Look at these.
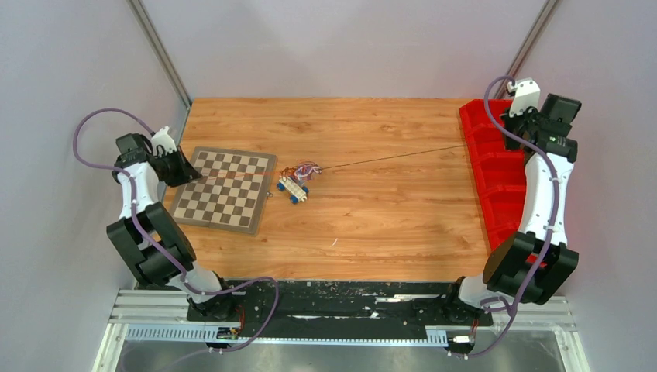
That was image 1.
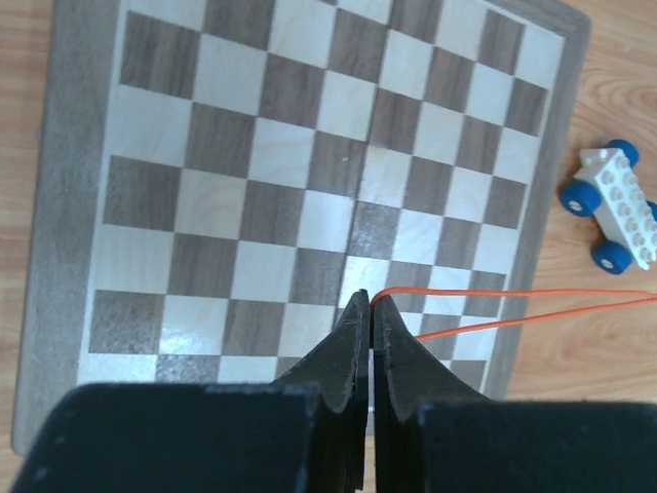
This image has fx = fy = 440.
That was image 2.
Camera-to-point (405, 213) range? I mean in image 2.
25.5 cm
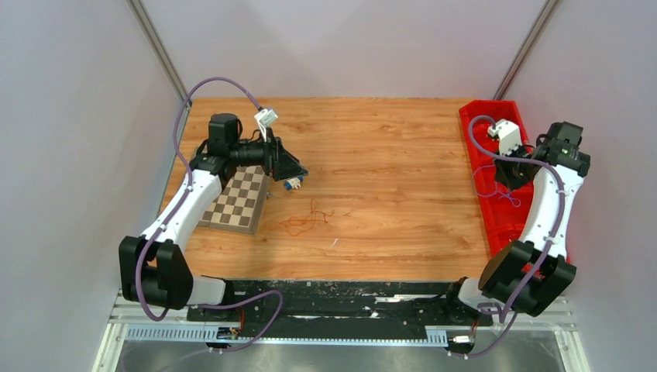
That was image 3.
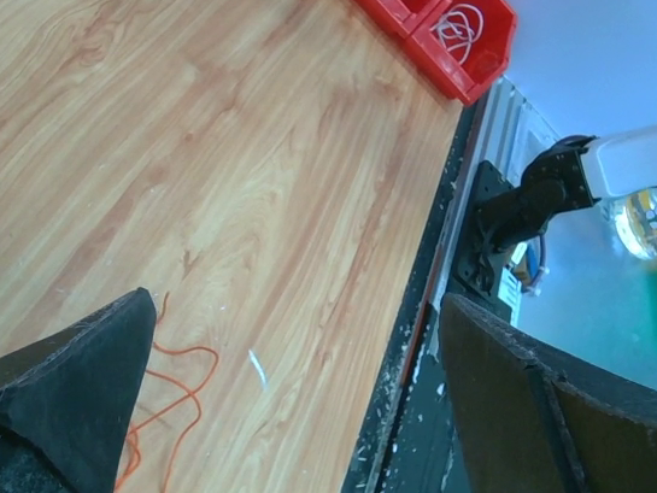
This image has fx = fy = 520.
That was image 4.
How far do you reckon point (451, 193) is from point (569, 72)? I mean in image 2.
11.7 cm
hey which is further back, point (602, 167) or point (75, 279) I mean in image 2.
Point (602, 167)
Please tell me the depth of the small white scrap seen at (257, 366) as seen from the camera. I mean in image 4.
40.9 cm
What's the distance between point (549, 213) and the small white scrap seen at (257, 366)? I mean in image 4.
35.3 cm
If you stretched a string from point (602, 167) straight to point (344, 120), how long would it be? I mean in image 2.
19.4 cm
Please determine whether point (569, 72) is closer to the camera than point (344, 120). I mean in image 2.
No
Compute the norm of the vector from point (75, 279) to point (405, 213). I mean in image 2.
16.7 cm
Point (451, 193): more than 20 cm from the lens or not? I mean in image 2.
Yes
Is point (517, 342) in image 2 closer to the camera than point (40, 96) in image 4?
Yes
